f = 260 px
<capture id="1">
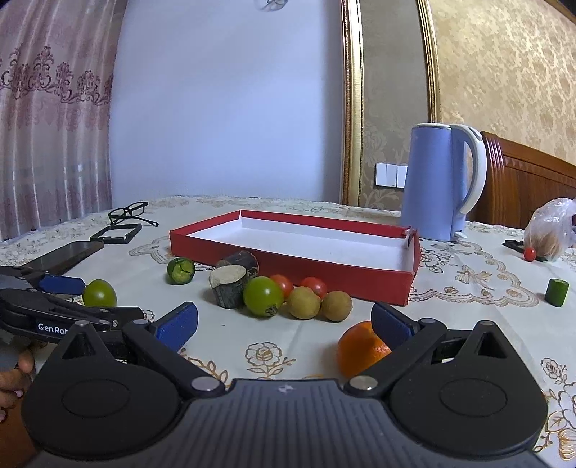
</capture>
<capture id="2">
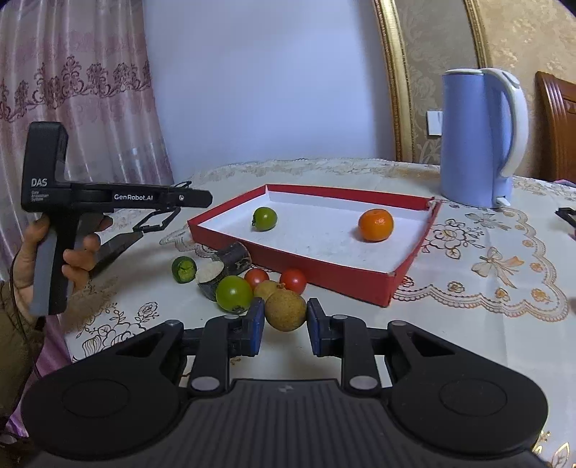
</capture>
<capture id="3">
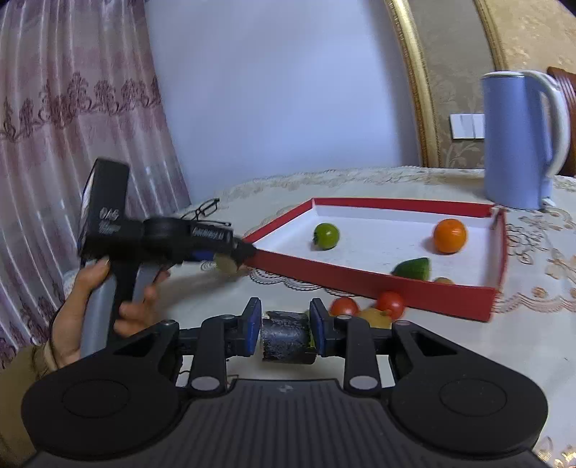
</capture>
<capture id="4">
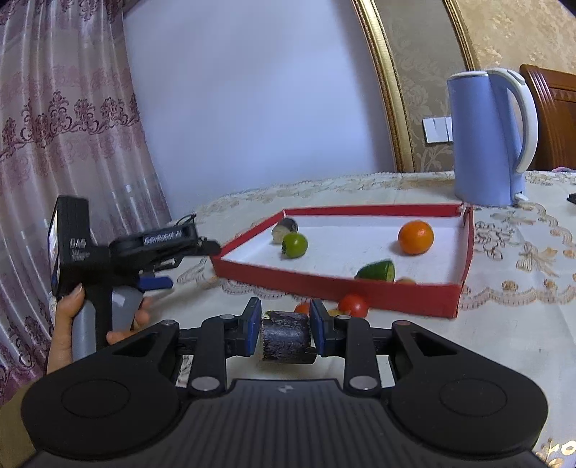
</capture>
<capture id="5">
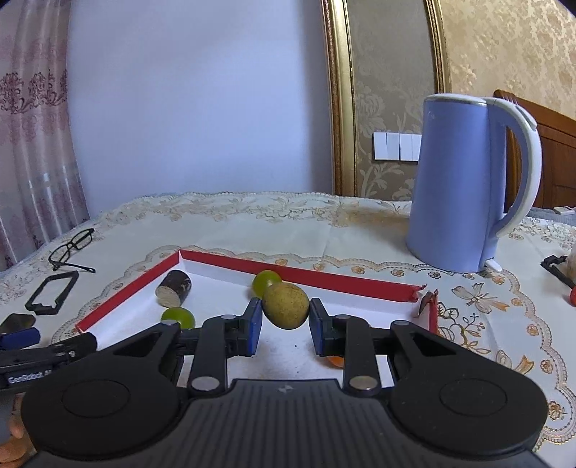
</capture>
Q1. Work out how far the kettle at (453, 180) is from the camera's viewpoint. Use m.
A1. 0.28

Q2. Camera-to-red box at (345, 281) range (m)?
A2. 0.27

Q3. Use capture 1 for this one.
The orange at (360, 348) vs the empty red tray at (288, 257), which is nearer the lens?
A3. orange

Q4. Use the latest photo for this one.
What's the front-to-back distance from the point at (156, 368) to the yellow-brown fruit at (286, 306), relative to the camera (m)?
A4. 0.07

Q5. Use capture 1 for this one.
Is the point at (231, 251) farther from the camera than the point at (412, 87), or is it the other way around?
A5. point at (412, 87)

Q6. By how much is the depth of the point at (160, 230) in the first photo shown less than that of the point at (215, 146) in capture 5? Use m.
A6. 0.45

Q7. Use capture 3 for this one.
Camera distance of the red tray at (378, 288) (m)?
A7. 0.23

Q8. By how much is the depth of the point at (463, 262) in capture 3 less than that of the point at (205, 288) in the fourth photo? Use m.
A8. 0.10

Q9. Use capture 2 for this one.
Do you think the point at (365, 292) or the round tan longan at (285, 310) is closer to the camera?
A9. round tan longan at (285, 310)

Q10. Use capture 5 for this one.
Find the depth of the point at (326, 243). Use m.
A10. 0.41

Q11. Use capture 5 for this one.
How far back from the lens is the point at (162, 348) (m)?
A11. 0.07

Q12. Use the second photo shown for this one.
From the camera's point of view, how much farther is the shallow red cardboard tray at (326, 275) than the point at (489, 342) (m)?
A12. 0.09

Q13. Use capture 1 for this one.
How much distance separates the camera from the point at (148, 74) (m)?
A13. 1.07

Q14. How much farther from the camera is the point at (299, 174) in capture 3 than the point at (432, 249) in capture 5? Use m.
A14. 0.55

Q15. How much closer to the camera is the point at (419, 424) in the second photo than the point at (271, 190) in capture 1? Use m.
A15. 1.12

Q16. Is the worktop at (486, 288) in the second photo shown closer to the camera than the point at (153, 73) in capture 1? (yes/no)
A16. yes

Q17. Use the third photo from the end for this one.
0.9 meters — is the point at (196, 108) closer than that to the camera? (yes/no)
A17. no

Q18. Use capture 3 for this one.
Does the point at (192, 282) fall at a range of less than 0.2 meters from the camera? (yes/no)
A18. no

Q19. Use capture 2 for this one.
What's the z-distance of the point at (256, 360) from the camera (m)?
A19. 0.19

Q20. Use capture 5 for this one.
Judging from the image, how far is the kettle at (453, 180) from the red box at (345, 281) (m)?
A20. 0.19

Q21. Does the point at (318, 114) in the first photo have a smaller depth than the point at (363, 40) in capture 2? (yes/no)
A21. no

